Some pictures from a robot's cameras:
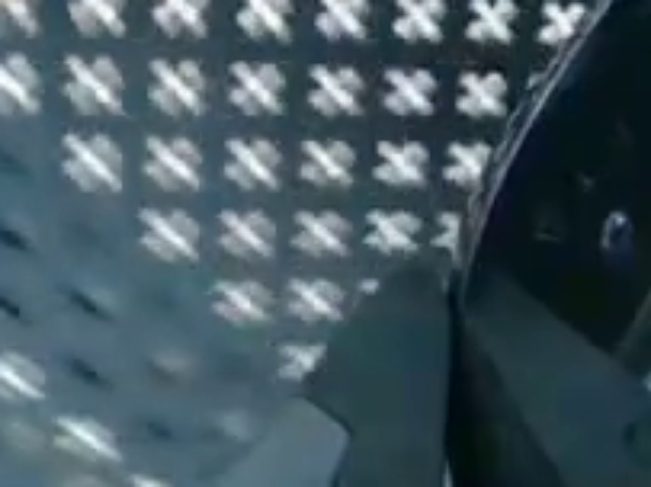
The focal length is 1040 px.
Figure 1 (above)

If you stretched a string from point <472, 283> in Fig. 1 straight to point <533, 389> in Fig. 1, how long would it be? 1.0 in
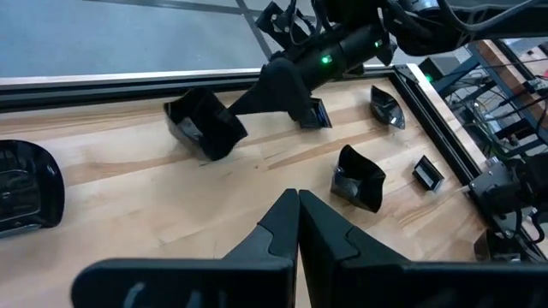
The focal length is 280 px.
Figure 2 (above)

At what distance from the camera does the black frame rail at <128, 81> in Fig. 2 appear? 13.5 in
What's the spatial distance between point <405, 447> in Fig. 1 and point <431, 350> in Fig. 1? 0.7 in
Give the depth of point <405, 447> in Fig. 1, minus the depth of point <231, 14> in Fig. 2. -77.7 in
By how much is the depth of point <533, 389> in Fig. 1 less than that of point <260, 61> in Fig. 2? 72.9 in
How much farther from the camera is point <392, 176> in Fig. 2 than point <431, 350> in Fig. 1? 16.9 in
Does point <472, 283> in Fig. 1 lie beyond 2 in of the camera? Yes
